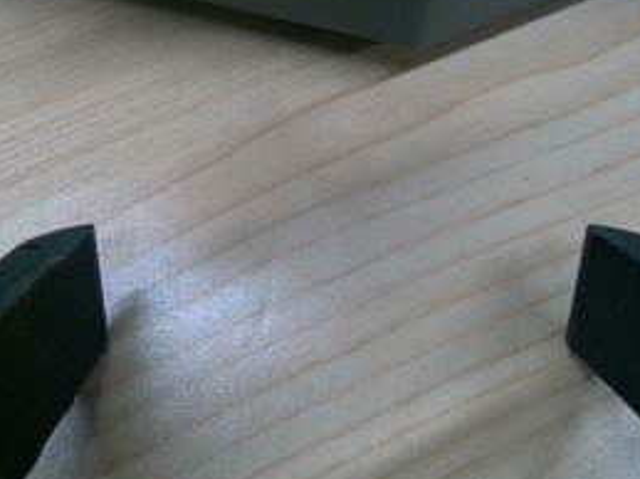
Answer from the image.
<question>What's the distance to the spot at x=411, y=443 from the camera position, in inches? Digits only.</question>
<answer>4.9</answer>
<question>depth of the spot at x=334, y=23
Measure in inches. Digits only.</question>
<answer>6.2</answer>
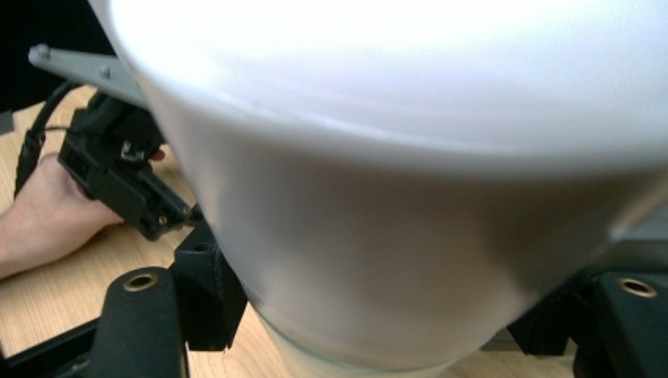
<question>What's the distance to the spot at x=100, y=126 from the camera position, in inches? Digits only.</question>
<answer>8.5</answer>
<question>depth of the spot at x=101, y=279
Measure in inches. Digits only.</question>
<answer>9.4</answer>
